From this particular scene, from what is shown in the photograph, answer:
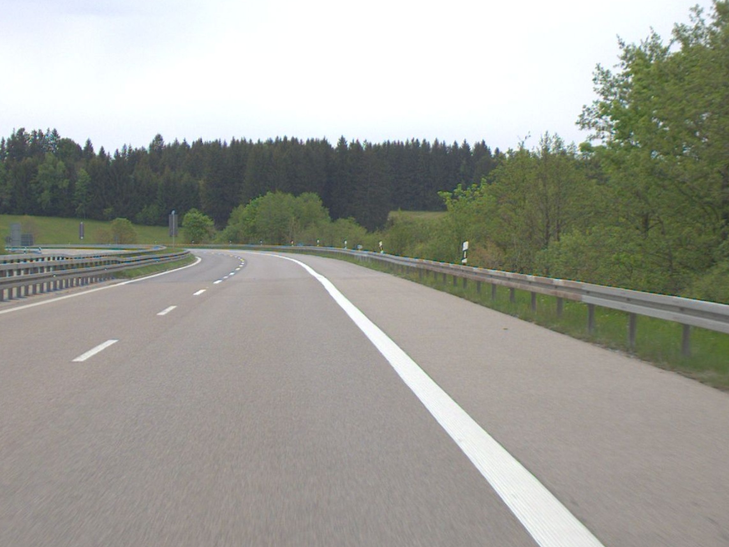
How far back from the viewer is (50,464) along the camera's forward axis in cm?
1465

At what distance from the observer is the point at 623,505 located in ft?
41.5

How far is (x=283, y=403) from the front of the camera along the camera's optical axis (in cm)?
1999

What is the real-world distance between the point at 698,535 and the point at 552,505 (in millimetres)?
1398

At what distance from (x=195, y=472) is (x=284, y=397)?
6.47 m

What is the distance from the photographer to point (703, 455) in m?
15.6

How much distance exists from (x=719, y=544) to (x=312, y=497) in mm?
2761

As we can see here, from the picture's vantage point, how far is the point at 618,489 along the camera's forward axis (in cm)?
1348

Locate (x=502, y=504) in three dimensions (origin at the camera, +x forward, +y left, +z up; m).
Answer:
(12.65, -0.79, -1.33)

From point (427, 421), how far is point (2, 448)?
3.98 meters

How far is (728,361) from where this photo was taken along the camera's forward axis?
2605 centimetres

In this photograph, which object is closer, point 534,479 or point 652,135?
point 534,479

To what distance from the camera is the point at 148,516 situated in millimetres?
11967

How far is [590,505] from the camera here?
1263 cm

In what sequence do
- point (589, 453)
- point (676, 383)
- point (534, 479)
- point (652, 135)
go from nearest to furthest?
point (534, 479)
point (589, 453)
point (676, 383)
point (652, 135)

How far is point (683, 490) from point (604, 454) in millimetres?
2156

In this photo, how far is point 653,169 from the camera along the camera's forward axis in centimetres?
5799

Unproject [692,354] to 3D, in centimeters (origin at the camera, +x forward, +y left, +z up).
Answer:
(2711, -405, -99)

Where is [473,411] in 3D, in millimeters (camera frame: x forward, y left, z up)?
(19375, -962, -1210)

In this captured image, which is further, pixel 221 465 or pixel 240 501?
pixel 221 465

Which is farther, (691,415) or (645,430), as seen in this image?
(691,415)

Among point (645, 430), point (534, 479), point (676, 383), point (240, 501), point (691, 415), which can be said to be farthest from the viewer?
point (676, 383)

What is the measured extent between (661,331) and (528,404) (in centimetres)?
1235
